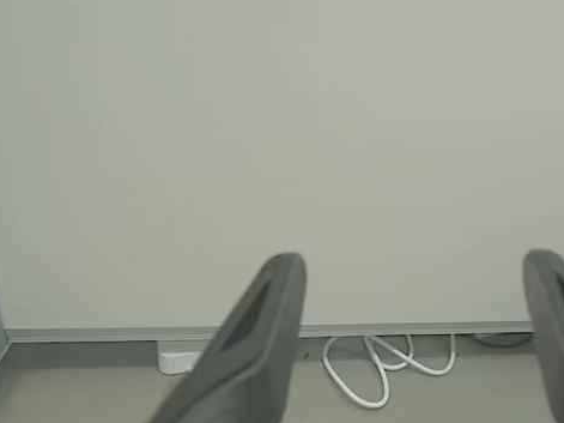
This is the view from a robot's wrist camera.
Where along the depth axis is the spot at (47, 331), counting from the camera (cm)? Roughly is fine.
approx. 83cm
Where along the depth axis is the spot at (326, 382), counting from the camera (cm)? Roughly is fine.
approx. 82cm
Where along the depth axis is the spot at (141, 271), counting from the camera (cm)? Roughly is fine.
approx. 78cm
